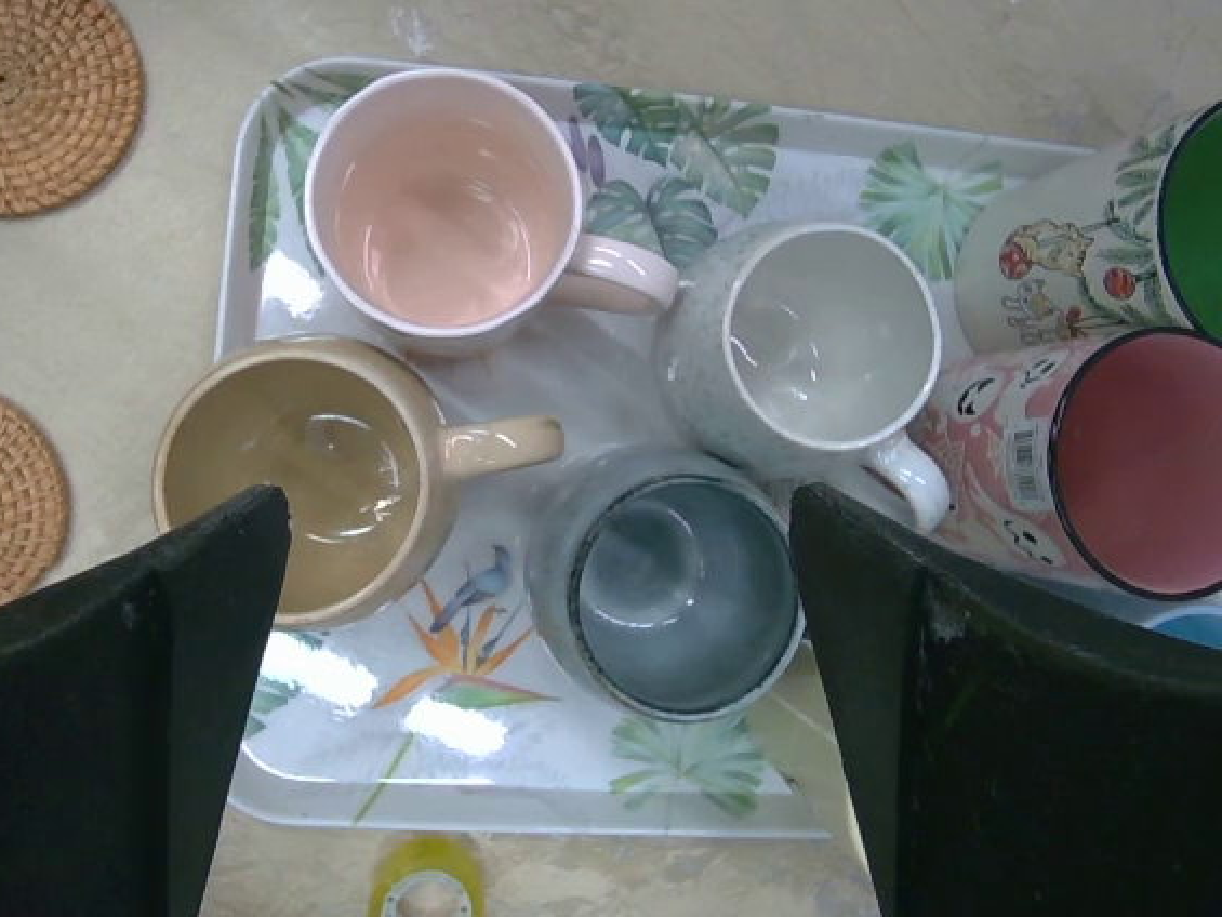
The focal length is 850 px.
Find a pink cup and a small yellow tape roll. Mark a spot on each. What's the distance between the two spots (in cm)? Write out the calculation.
Pink cup: pixel (1076, 450), depth ≈ 34.1 cm
Small yellow tape roll: pixel (422, 864), depth ≈ 34.1 cm
Offset across the image ≈ 31.3 cm
Depth offset = 34.1 − 34.1 = 0.0 cm
Straight-line distance = √(offset across the image² + depth offset²) = √(31.3² + 0.0²) = 31.3 cm
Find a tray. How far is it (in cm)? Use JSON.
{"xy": [388, 723], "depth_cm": 34.8}
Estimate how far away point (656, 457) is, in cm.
29.5
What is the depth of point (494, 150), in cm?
30.3
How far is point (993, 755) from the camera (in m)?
0.083
